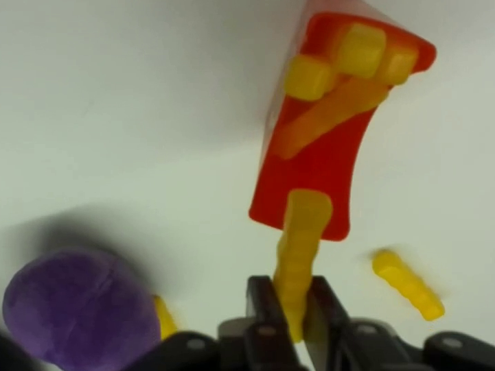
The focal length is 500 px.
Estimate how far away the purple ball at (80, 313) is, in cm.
25.6
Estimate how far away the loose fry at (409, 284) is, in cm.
28.9
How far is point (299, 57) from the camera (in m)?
0.147
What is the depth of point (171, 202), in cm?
26.5
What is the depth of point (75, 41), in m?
0.217
